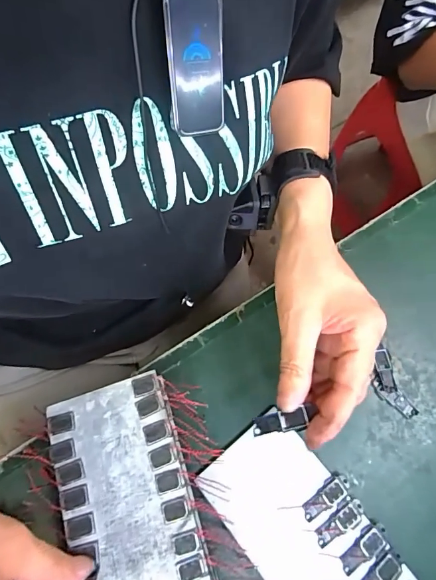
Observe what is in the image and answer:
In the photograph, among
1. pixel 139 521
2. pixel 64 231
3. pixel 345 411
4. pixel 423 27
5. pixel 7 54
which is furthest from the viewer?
pixel 423 27

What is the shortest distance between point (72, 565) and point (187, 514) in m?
0.071

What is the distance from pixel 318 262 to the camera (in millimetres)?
252

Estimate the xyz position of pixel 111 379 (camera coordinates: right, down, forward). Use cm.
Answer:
(-12.0, 10.1, 46.2)

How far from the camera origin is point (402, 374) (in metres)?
0.320

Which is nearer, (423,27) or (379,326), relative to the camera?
(379,326)

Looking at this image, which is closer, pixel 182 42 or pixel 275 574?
pixel 182 42

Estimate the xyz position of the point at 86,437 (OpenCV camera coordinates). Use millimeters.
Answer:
(-91, 102, 286)

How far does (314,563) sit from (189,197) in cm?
26.2

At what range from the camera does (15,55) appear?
5.75 inches

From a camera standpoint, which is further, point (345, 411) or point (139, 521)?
point (139, 521)

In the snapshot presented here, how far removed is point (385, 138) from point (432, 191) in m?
0.484

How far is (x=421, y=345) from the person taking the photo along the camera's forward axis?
0.328 m

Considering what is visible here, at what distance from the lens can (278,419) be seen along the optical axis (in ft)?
0.830

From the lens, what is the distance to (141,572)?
260mm

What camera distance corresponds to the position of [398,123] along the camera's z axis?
0.737m

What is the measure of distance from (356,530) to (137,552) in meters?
0.150

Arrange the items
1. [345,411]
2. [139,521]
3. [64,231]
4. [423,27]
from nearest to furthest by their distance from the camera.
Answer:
[64,231] → [345,411] → [139,521] → [423,27]

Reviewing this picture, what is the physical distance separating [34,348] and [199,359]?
0.582 feet

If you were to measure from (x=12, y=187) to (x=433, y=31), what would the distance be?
559 millimetres

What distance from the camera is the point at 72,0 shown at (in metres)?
0.142

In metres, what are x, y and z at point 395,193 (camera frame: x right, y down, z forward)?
(0.360, -0.197, 0.755)

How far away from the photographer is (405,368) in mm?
322
